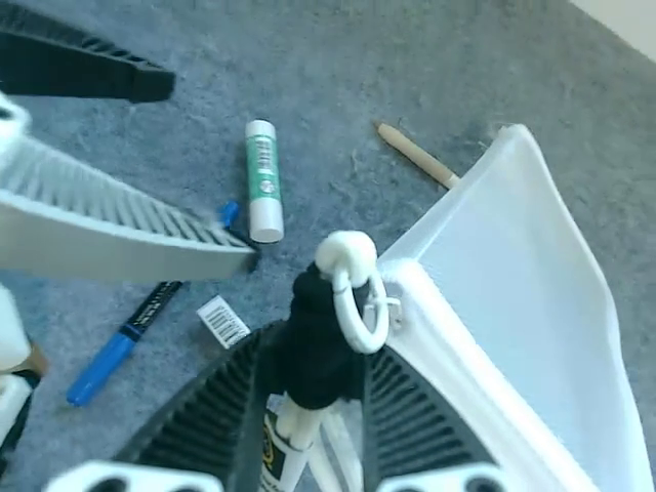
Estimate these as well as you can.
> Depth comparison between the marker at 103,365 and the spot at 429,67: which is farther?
The spot at 429,67 is the more distant one.
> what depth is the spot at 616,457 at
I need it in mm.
Depth: 247 mm.
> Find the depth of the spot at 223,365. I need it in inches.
4.1 in from the camera.
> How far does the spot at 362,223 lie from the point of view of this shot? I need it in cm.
Roughly 30.3 cm from the viewpoint.
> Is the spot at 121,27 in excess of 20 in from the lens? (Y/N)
N
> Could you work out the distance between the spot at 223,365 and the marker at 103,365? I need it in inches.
The distance is about 6.5 in.
